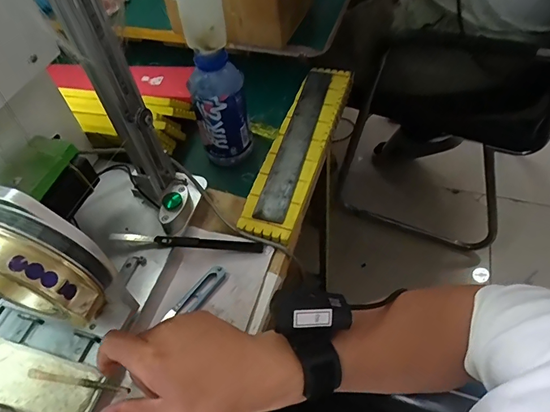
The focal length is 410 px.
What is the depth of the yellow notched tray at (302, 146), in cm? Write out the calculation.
Opposite edges: (334, 69), (261, 237)
Physical size parallel to the image plane ≈ 26.5 cm
Size in the image = sqrt((334 - 261)^2 + (237 - 69)^2) = 183 px
Depth = focal length * physical size / size in the image = 410 * 26.5 / 183 = 59.4 cm
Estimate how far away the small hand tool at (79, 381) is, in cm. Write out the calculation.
Opposite edges: (27, 372), (130, 390)
Physical size parallel to the image plane ≈ 9.9 cm
Size in the image = sqrt((130 - 27)^2 + (390 - 372)^2) = 105 px
Depth = focal length * physical size / size in the image = 410 * 9.9 / 105 = 38.7 cm
